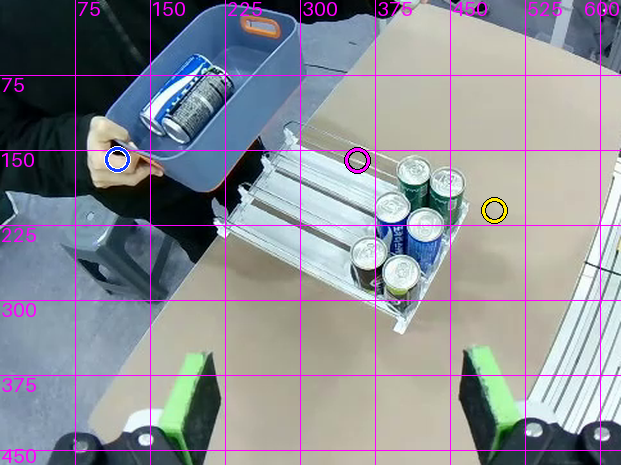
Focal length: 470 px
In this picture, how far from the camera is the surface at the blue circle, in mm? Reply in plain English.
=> Maybe 585 mm.
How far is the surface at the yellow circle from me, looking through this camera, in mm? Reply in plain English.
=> It's about 760 mm away.
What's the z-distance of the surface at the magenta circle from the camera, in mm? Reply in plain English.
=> That's 856 mm.
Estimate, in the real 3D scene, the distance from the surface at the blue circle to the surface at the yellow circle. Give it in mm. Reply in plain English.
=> Best guess: 612 mm.
